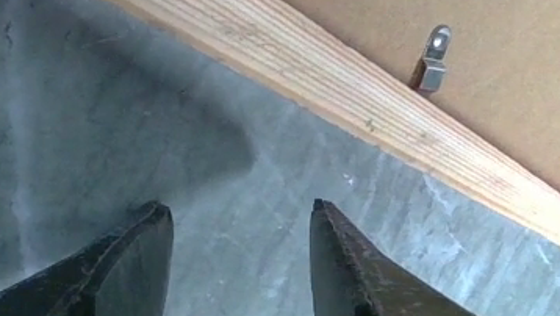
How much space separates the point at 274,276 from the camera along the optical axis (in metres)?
0.186

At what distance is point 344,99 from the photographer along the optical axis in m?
0.142

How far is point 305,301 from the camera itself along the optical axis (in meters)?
0.199

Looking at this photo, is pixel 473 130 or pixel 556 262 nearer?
pixel 473 130

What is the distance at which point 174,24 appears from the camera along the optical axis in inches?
4.30

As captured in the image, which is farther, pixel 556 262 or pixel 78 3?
pixel 556 262

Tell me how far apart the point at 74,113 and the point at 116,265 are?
3.8cm

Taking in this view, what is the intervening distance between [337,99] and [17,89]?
0.062 meters

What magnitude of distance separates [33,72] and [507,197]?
0.142 metres

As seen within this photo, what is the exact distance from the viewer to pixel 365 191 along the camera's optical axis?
19.2 centimetres

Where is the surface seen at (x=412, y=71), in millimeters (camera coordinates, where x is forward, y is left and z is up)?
(166, -32, 21)

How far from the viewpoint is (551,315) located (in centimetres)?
32.2

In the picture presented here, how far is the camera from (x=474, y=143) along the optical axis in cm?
17.9

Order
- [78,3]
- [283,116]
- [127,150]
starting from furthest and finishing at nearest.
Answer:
[283,116] → [127,150] → [78,3]

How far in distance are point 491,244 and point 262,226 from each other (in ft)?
0.383

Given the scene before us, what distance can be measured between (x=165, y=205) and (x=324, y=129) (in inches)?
1.81

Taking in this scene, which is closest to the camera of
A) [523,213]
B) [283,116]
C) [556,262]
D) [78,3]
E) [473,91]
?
[78,3]

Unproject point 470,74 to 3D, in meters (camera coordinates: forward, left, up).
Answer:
(0.181, -0.051, 0.022)

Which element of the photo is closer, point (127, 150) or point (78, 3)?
point (78, 3)

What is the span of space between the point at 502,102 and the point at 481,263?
0.082 m

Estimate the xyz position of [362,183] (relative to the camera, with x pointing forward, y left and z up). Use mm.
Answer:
(190, -23, -7)

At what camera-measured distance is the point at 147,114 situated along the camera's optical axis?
13.7 centimetres

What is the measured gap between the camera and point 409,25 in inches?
6.31
